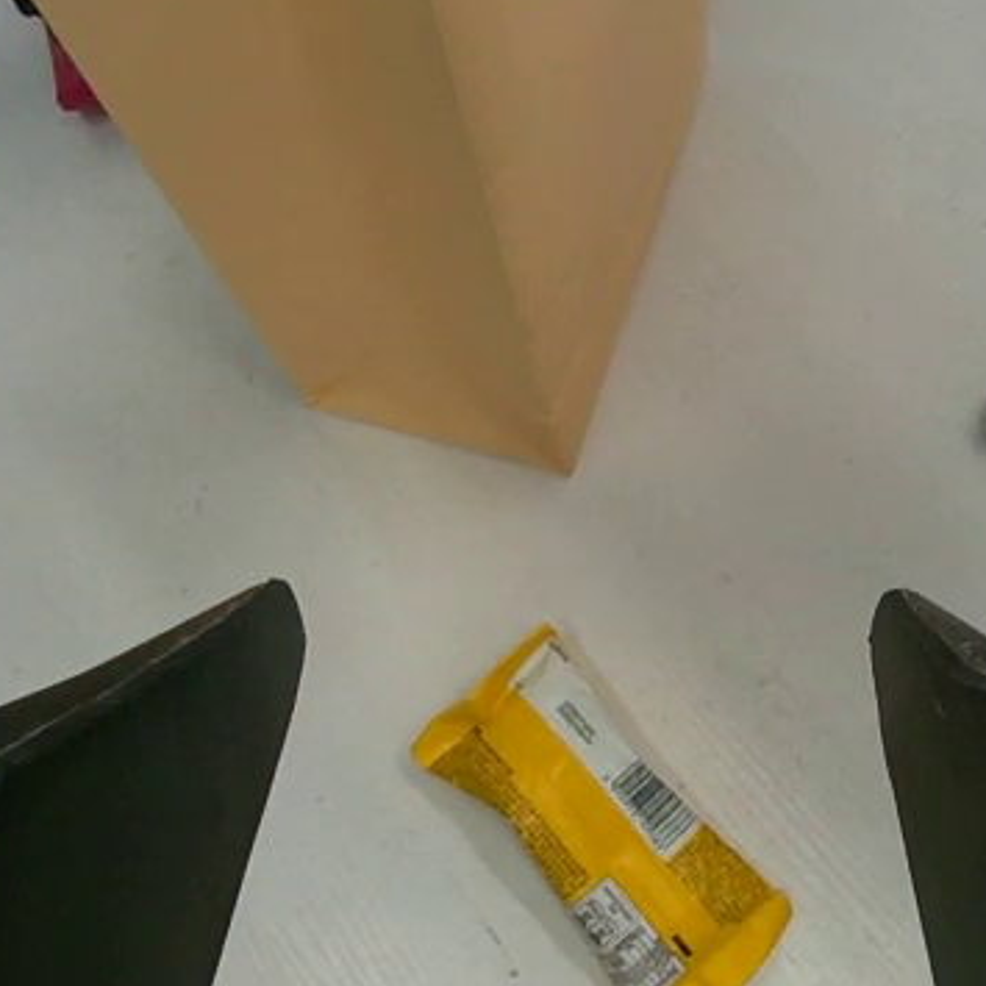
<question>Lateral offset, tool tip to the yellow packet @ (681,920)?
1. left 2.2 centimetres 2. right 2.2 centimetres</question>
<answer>2</answer>
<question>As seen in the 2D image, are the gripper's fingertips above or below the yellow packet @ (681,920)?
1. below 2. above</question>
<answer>2</answer>
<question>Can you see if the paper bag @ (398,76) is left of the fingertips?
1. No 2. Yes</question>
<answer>2</answer>
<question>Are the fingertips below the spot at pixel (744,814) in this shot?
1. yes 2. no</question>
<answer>2</answer>
